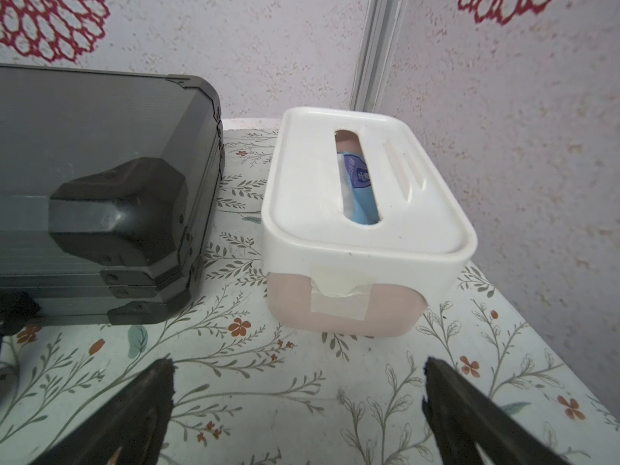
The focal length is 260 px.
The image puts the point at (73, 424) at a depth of 14cm.
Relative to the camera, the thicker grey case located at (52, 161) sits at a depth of 15cm.
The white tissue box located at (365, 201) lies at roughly 19cm from the camera.
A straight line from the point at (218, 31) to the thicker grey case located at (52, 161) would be 32cm long.
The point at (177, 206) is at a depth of 15cm.
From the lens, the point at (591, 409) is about 18cm away.
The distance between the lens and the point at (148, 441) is 8cm.
